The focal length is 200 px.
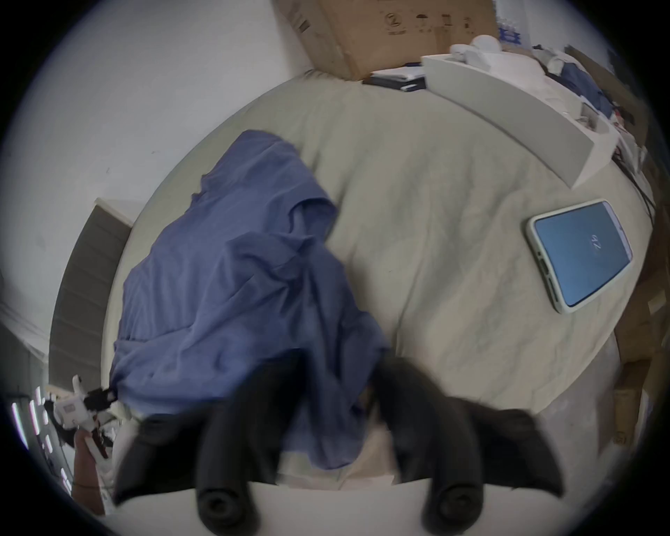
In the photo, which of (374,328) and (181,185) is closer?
(374,328)

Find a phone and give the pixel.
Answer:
(579, 253)

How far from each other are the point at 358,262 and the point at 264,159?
194mm

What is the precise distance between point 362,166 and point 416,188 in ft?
0.203

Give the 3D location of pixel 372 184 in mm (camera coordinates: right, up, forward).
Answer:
(34, 75, 165)

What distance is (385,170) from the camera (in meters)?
0.166

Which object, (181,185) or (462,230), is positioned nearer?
(462,230)

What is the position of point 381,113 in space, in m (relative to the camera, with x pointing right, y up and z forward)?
(0.064, 0.212, 0.215)

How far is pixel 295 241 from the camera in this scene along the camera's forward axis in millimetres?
142

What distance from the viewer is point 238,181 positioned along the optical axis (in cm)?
23.9

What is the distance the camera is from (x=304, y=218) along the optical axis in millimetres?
163

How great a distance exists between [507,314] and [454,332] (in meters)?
0.037

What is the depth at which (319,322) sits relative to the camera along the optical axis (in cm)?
11.4

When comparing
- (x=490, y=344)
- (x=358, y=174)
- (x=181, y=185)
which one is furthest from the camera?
(x=181, y=185)

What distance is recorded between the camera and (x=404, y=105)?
209 millimetres

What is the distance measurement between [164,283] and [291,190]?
0.231 m

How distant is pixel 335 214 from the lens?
16.3cm

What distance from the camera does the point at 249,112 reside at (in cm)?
52.3
